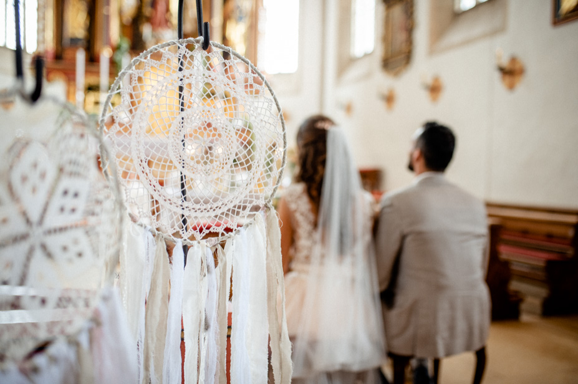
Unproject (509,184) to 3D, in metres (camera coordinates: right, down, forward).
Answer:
(2.64, -0.09, 4.44)

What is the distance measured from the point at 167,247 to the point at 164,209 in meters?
0.09

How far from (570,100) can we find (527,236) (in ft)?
4.72

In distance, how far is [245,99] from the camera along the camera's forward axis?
811 millimetres

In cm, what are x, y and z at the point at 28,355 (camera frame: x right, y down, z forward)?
(-38, 24, 55)

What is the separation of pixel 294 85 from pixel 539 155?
211 inches

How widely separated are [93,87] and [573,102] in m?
5.63

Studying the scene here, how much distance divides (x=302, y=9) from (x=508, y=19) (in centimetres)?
490

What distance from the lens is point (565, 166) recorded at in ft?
12.5

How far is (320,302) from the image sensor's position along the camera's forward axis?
1.61 metres

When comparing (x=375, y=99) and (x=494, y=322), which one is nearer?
(x=494, y=322)

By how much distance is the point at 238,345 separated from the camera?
2.66 ft

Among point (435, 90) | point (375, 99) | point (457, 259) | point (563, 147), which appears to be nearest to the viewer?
point (457, 259)

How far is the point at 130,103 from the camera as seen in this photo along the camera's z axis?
2.60 feet

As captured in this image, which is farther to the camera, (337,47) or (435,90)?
(337,47)

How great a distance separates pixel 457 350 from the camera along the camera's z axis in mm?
1624

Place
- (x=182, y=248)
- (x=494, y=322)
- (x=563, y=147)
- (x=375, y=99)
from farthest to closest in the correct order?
1. (x=375, y=99)
2. (x=563, y=147)
3. (x=494, y=322)
4. (x=182, y=248)

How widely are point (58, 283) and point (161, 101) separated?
1.39 ft

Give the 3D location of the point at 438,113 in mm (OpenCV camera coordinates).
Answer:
(2178, -1153, 5410)

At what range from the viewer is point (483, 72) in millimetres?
4699

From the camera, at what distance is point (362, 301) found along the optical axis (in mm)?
1649

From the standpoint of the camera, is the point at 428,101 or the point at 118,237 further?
the point at 428,101

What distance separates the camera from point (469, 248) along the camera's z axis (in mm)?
1669
